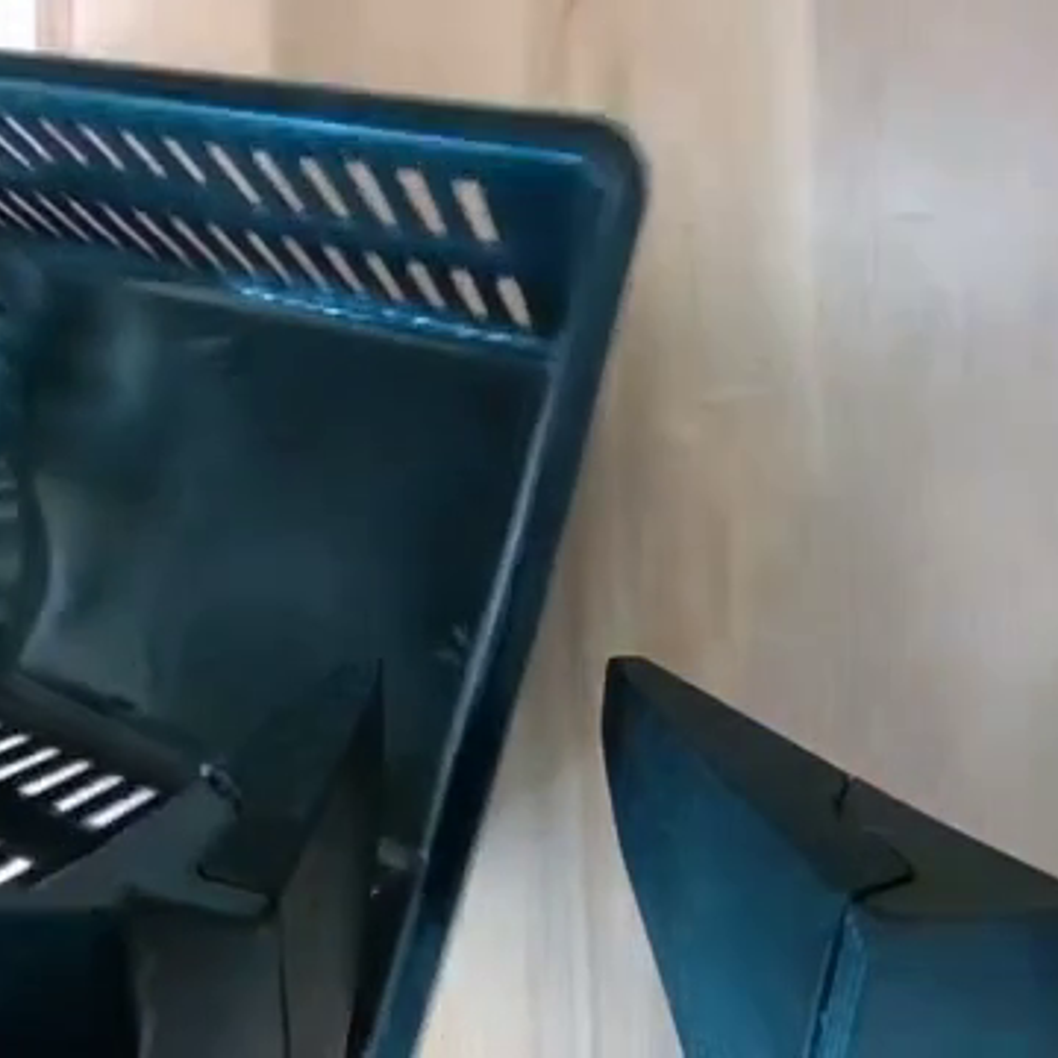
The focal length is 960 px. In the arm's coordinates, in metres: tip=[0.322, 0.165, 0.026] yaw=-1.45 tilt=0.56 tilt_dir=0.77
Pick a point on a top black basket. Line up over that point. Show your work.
Top black basket: pixel (80, 401)
Spot straight below the gripper: (511, 703)
Error right in the image ≈ -0.093 m
Error up in the image ≈ 0.051 m
Image right, in the arm's axes = (cos(yaw), sin(yaw)) = (cos(-1.45), sin(-1.45)) = (0.121, -0.993)
Image up, in the arm's axes = (-sin(yaw), cos(yaw)) = (0.993, 0.121)
Move = error right * image right + error up * image up = -0.093 * (0.121, -0.993) + 0.051 * (0.993, 0.121) = (0.039, 0.099) m
New position = tip + move = (0.322, 0.165) + (0.039, 0.099) = (0.361, 0.264) m
Distance to move = sqrt(0.039^2 + 0.099^2) = 0.106 m
Lined up to begin with (within 0.02 m)? 0.106 >= 0.02, so no
